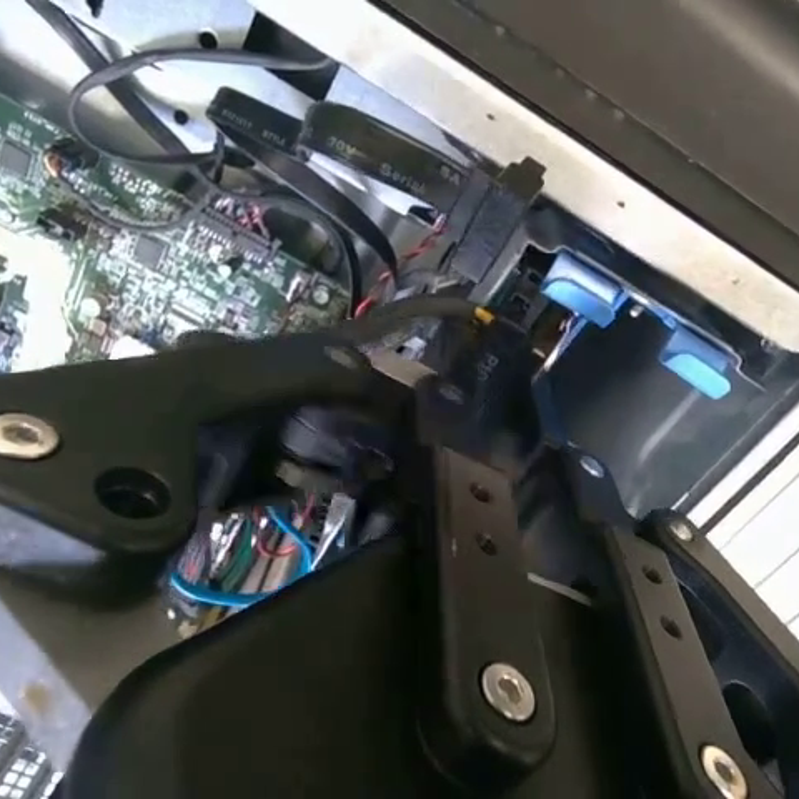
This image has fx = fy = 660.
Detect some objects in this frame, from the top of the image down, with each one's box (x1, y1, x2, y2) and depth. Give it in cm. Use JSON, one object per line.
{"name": "blue plastic latch", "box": [543, 253, 628, 328], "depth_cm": 14.0}
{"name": "blue plastic latch", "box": [659, 326, 732, 400], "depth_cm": 14.5}

